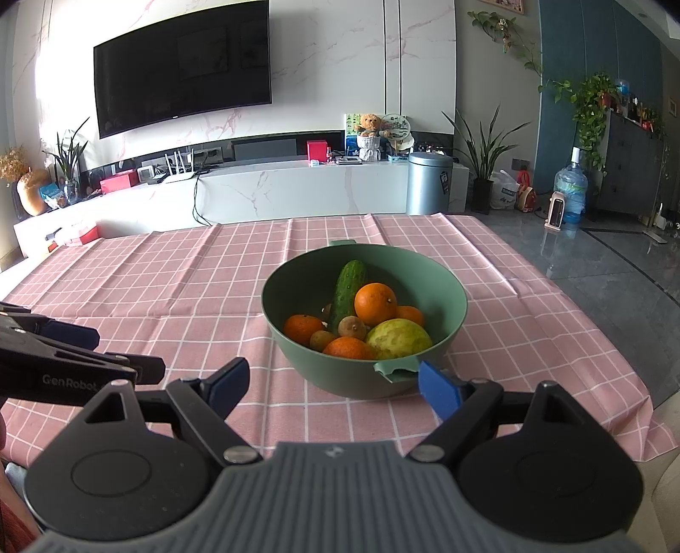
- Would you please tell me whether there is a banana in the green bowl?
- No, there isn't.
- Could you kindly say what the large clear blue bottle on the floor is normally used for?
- Holding drinking water
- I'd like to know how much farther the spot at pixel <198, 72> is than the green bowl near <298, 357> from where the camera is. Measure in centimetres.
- 118.5 cm
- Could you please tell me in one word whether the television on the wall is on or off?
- Off
